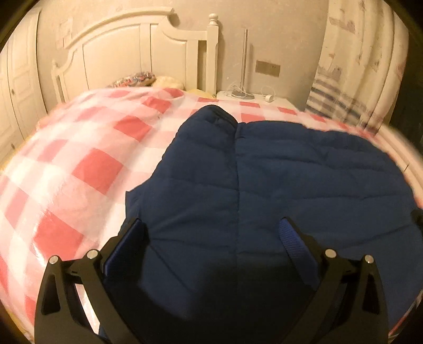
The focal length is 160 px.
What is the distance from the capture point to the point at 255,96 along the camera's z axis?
0.968 m

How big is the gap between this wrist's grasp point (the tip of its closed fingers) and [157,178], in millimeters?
54

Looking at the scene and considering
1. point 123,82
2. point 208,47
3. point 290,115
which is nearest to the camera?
point 290,115

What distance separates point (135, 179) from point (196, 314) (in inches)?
7.00

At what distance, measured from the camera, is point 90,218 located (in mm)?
142

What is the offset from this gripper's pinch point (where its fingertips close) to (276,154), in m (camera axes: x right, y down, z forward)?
(0.071, -0.057, 0.033)

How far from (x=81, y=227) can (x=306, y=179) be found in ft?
0.781

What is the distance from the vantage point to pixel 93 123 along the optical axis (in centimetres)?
22.3

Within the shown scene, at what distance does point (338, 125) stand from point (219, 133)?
0.492 metres

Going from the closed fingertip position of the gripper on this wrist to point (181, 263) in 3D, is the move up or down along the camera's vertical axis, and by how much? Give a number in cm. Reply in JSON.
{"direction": "down", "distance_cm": 2.2}

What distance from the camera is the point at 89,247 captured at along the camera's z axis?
122mm

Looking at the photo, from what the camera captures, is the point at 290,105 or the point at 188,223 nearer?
the point at 188,223

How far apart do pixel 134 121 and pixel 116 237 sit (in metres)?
0.247

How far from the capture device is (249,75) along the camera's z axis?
3.147 ft

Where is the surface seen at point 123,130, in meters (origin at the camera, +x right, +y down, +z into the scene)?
(-0.148, -0.074, 0.241)

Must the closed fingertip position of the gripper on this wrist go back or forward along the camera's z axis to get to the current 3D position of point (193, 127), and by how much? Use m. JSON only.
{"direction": "forward", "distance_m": 0.035}

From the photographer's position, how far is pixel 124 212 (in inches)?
6.46

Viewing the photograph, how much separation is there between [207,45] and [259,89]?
1.571 ft

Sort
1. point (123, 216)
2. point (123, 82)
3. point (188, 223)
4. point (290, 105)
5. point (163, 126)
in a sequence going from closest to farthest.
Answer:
1. point (188, 223)
2. point (123, 216)
3. point (163, 126)
4. point (123, 82)
5. point (290, 105)

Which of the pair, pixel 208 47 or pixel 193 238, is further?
pixel 208 47

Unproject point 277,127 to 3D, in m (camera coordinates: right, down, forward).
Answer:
(0.095, -0.067, 0.211)

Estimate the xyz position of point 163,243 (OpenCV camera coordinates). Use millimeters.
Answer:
(-32, 47, 101)

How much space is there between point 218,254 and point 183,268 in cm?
2.4

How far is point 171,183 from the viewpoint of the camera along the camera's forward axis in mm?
124

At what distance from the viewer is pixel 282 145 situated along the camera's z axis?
0.178 meters

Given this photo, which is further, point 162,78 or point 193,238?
point 162,78

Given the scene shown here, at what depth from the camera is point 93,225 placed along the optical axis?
0.140 meters
